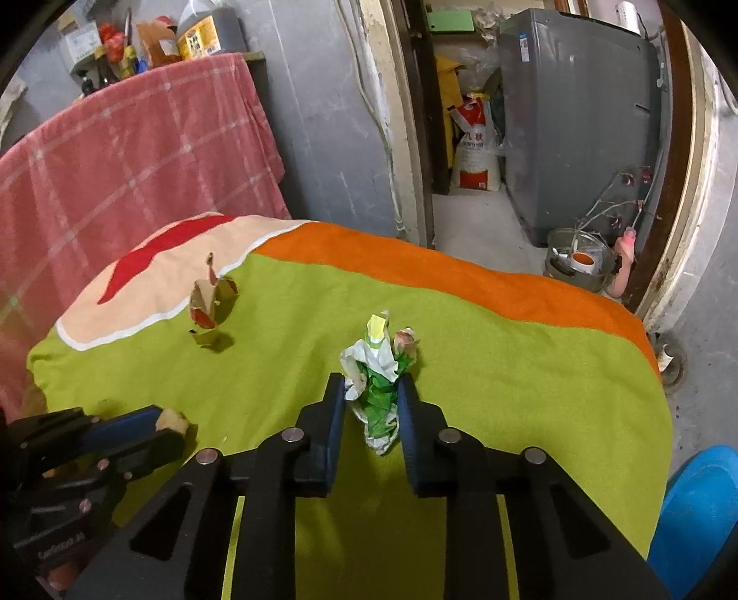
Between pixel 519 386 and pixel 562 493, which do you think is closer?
pixel 562 493

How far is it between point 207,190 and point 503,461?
17.60 inches

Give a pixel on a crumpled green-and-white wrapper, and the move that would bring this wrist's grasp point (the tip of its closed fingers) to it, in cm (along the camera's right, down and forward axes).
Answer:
(378, 383), offset (0.4, -0.5, -1.4)

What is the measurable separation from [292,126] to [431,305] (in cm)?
52.6

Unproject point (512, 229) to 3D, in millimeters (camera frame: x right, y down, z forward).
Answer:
(586, -315, 1003)

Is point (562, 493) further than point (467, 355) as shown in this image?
No

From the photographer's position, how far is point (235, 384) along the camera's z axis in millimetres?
143

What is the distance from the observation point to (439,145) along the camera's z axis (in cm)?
113.5

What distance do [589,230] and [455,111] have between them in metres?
0.838

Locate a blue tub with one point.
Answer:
(701, 507)

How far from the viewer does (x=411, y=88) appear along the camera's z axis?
1.409 feet

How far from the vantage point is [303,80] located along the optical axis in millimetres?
402

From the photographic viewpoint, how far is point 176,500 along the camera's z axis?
1.88 inches

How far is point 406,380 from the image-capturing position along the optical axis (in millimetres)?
113

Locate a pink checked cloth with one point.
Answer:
(115, 175)

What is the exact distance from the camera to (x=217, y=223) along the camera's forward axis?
25.9cm

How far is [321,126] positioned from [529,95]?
2.205 ft

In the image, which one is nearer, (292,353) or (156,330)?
(292,353)

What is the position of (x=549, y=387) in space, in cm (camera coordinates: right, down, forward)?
(9.2, 4.0, 11.7)

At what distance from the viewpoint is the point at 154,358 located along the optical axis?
15.7 cm
